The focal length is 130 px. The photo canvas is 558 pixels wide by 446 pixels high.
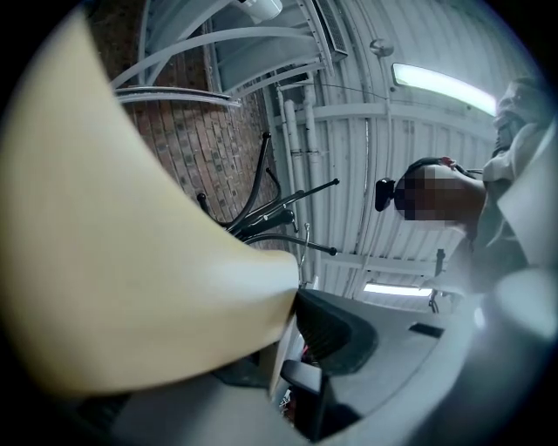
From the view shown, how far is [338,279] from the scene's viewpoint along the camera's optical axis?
238.6 centimetres

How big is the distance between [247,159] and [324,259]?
1.78 m

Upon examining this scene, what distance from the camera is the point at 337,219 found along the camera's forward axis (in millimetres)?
1777

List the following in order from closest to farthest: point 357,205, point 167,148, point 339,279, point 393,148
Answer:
1. point 167,148
2. point 393,148
3. point 357,205
4. point 339,279

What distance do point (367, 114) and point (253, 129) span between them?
1079 millimetres

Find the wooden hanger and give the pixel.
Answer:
(132, 262)

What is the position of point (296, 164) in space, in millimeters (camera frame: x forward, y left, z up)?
(1209, -159, 586)

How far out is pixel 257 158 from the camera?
106.6 cm

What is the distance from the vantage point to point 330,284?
8.418 feet

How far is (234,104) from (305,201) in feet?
3.62

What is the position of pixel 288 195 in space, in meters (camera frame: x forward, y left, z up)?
(1.516, -0.090, 0.337)

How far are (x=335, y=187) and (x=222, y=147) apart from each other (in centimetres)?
135.8

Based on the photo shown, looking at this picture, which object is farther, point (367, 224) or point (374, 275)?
point (374, 275)

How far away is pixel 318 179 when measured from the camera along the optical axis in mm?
1230

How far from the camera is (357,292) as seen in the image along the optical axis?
2.32m

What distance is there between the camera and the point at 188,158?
0.55m

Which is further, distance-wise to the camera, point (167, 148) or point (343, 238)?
point (343, 238)

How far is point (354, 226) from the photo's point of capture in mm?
1724
